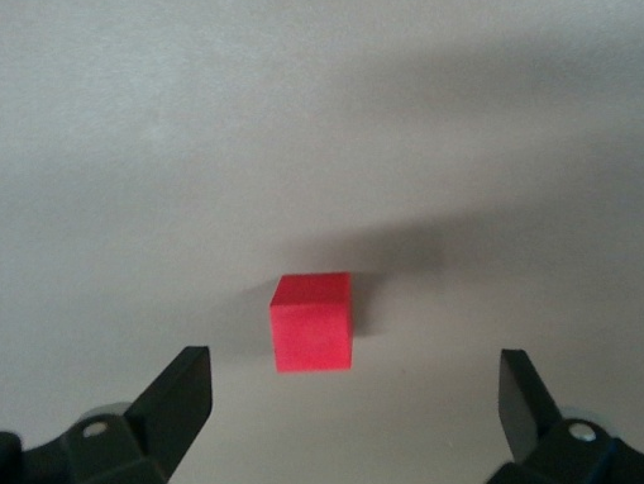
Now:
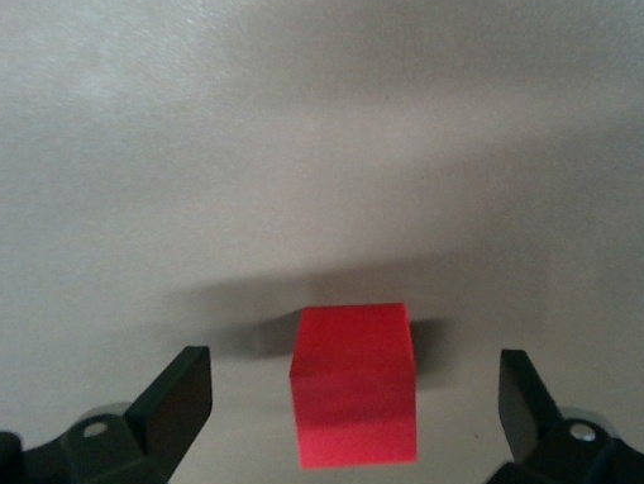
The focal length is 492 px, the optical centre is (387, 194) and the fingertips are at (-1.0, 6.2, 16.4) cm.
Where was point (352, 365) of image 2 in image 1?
[312, 299]
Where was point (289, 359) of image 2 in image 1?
[269, 300]
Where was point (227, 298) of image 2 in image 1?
[219, 274]
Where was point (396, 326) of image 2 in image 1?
[343, 282]
